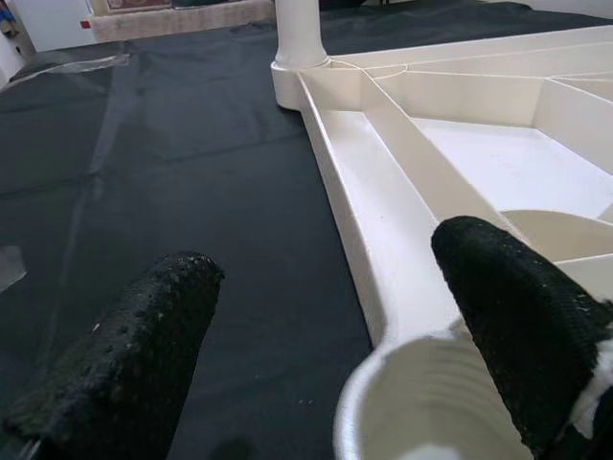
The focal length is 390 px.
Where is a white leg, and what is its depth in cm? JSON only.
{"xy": [301, 48], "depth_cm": 35.8}
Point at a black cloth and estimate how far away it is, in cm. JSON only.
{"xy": [158, 155], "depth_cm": 33.6}
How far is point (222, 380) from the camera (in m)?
0.156
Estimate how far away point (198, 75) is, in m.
0.520
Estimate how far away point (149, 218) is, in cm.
26.0
